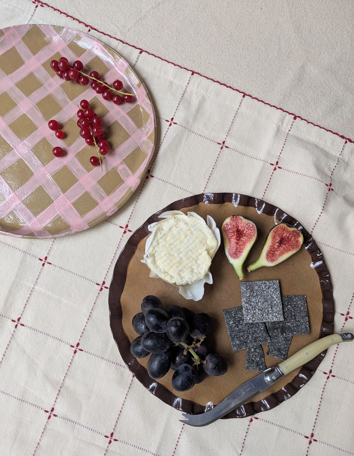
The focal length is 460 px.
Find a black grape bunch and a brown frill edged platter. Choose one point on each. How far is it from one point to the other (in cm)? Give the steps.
Black grape bunch: at (175, 343), depth ~ 44.0 cm
Brown frill edged platter: at (221, 298), depth ~ 46.7 cm
Gap across the image ~ 6.1 cm
Depth gap = 46.7 - 44.0 = 2.7 cm
Straight-line distance = sqrt(gap across the image**2 + depth gap**2) = sqrt(6.1**2 + 2.7**2) = 6.7 cm
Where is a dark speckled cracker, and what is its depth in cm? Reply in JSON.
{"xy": [243, 330], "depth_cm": 45.9}
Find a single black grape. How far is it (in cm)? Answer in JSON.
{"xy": [155, 342], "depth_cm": 41.7}
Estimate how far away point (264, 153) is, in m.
0.49
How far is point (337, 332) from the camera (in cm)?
47.3
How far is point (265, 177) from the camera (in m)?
0.49
